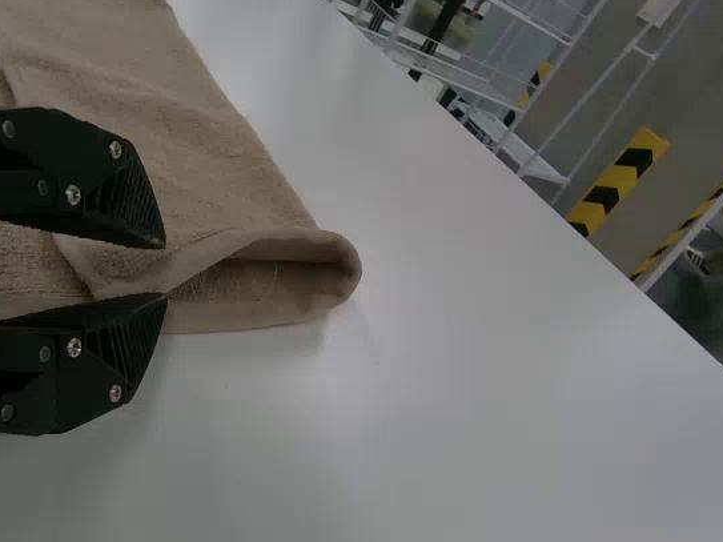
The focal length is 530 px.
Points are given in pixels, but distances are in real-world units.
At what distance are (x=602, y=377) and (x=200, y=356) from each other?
0.903 ft

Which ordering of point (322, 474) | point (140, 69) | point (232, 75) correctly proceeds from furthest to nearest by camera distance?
point (232, 75) → point (140, 69) → point (322, 474)

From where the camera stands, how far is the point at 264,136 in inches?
16.16

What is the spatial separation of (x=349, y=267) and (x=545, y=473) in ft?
0.473

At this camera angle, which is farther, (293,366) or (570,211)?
(570,211)

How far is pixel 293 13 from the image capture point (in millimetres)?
765

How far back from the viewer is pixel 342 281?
289mm

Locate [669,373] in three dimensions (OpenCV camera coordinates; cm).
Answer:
(23.8, 8.0, 41.2)

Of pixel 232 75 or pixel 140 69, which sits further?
pixel 232 75

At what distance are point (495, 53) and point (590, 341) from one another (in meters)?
2.442

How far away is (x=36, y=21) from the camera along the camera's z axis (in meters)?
0.354

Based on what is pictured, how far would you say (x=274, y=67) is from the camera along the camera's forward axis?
548mm

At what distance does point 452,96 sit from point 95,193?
9.031ft

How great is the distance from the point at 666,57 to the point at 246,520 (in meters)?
2.348

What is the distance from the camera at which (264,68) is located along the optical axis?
0.530 metres

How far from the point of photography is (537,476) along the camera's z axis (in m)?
0.259

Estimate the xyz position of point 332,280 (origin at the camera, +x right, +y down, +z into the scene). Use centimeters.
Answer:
(-1.6, 0.5, 28.7)

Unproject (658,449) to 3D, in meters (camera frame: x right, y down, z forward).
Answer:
(0.182, 0.110, 0.326)

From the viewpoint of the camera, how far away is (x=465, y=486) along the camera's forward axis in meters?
0.232

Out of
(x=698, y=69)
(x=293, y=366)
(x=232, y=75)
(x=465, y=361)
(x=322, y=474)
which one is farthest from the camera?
(x=698, y=69)

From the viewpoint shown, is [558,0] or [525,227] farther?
[558,0]

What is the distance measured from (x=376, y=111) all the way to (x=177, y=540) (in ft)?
1.649

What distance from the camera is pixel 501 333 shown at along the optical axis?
1.136 ft
